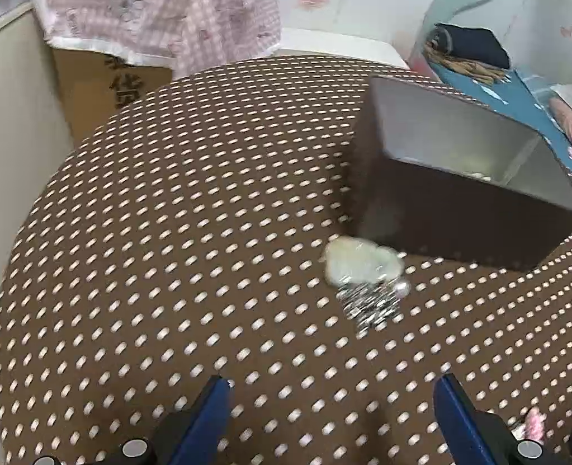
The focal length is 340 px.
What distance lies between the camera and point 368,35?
4.505 feet

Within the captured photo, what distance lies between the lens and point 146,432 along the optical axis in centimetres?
12.8

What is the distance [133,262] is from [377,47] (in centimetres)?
146.8

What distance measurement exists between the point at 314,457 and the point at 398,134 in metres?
0.22

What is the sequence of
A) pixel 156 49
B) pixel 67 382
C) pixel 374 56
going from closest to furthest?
pixel 67 382
pixel 156 49
pixel 374 56

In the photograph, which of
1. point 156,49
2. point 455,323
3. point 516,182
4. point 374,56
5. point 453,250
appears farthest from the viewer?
point 374,56

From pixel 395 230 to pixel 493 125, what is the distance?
0.13m

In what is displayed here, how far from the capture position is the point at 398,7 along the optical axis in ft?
4.09

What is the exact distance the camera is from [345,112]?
302 mm

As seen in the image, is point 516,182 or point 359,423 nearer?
point 359,423

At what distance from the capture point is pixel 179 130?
0.26m

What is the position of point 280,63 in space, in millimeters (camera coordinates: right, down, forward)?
(-11, -191, 357)

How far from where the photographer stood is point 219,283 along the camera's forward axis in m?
0.18

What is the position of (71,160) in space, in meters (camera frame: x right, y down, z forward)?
(-0.172, -0.064, 0.235)

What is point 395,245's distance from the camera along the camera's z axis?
19.9cm

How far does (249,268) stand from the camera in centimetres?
18.7

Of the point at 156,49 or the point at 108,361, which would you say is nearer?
the point at 108,361

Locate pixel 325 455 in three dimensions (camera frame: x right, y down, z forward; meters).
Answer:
(0.015, 0.097, 0.128)

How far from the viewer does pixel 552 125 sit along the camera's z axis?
110.2 centimetres

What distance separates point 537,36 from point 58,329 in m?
1.99

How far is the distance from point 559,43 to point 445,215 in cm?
190.4

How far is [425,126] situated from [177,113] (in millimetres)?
200

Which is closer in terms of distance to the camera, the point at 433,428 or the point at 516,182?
the point at 433,428
